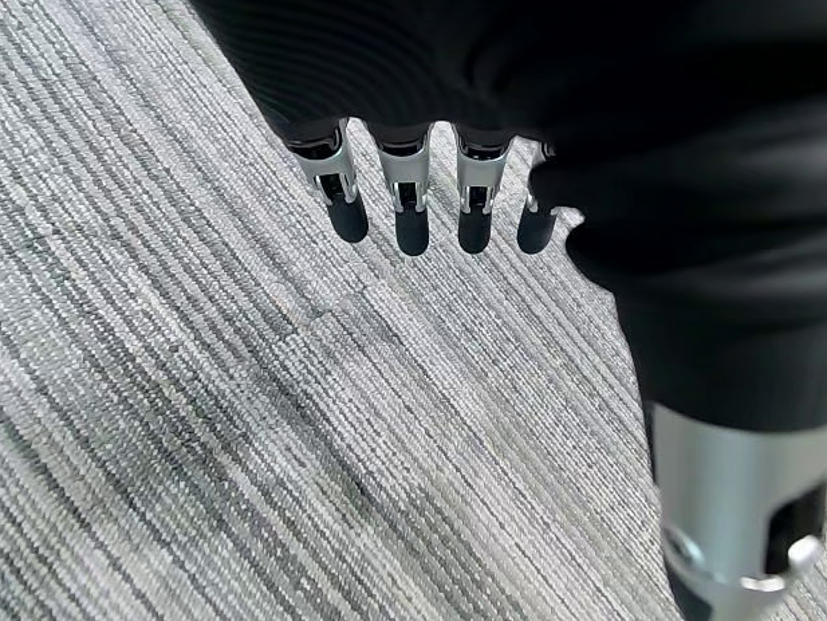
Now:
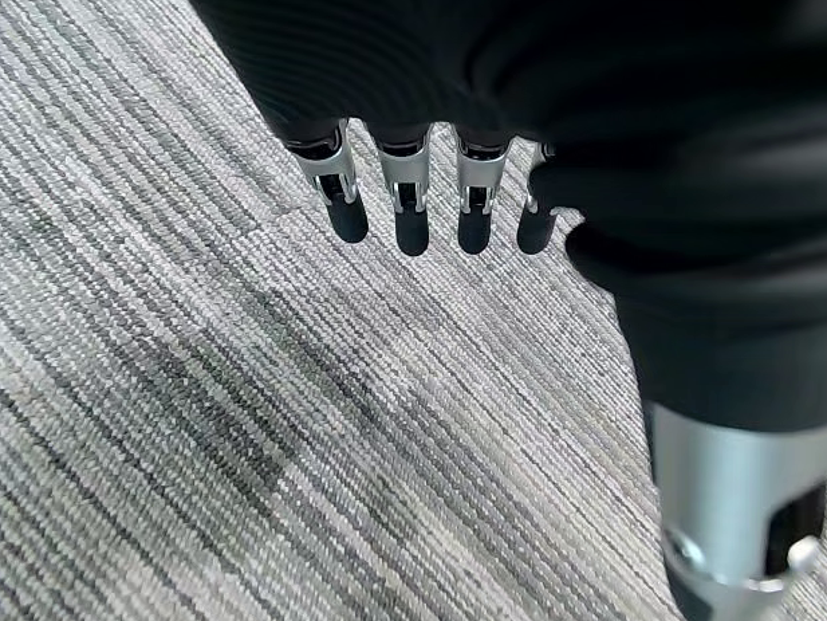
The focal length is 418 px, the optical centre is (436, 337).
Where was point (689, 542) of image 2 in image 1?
on the gripper
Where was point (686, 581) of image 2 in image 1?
on the gripper
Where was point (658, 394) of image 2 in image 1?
on the gripper
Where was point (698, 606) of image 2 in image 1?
on the gripper
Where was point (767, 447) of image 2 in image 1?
on the gripper
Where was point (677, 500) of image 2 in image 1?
on the gripper
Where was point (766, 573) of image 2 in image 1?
on the gripper
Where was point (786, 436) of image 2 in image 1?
on the gripper
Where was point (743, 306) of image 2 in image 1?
on the gripper
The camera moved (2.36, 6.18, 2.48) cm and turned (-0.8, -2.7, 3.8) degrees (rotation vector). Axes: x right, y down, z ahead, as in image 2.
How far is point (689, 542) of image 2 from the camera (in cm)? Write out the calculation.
Match in image 1: it moves with the camera, so can't triangulate
Depth ~ 7.0 cm
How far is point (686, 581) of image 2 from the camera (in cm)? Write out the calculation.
Match in image 1: it moves with the camera, so can't triangulate
Depth ~ 7.3 cm
